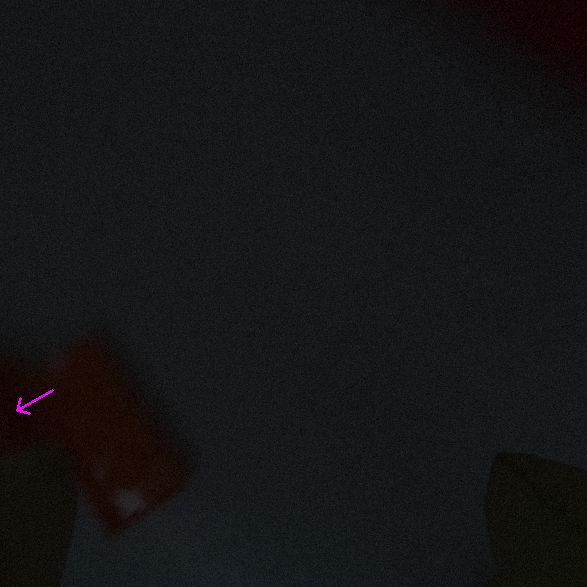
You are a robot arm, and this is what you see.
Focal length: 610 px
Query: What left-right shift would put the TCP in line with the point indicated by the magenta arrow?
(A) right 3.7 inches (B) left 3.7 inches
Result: (B)
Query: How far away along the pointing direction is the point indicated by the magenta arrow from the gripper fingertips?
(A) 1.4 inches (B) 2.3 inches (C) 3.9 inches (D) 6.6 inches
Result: (C)
